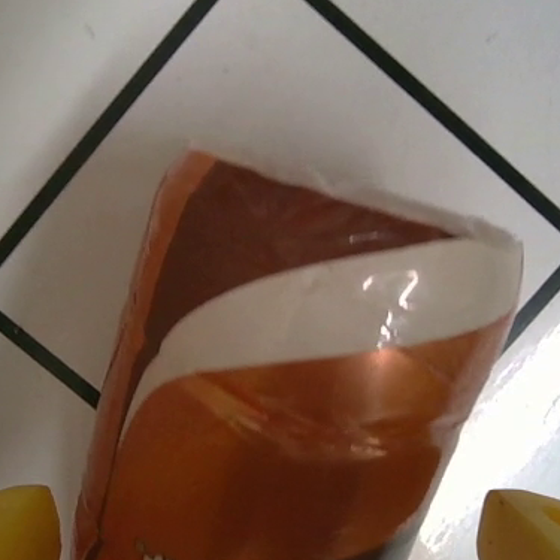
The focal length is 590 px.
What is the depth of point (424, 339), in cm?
7.2
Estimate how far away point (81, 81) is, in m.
0.128
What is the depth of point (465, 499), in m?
0.139
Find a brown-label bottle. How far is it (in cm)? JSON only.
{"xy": [311, 335], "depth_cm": 7.1}
